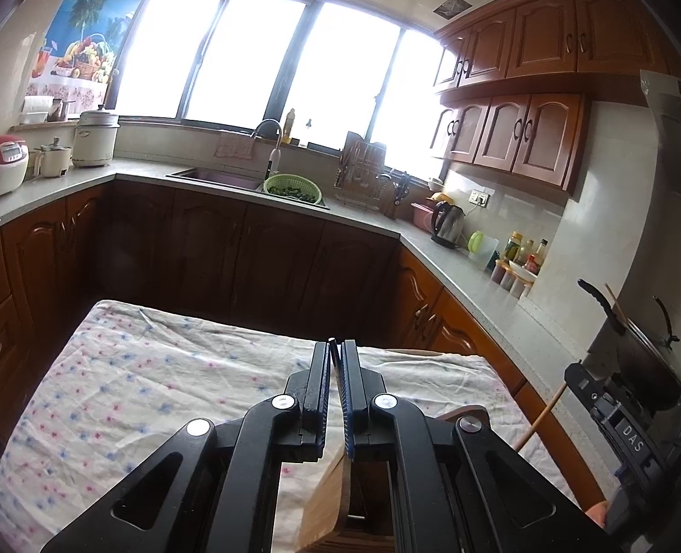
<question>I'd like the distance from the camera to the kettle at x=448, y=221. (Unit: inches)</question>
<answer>~53.6 inches.</answer>
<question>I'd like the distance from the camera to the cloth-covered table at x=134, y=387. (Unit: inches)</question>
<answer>~9.6 inches.</answer>
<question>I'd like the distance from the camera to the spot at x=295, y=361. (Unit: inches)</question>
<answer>~15.3 inches.</answer>
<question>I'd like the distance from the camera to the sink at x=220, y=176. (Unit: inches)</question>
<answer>~55.6 inches.</answer>
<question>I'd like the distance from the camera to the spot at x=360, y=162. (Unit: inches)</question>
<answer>~58.6 inches.</answer>
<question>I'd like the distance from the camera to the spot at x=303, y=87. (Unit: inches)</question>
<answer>~60.9 inches.</answer>
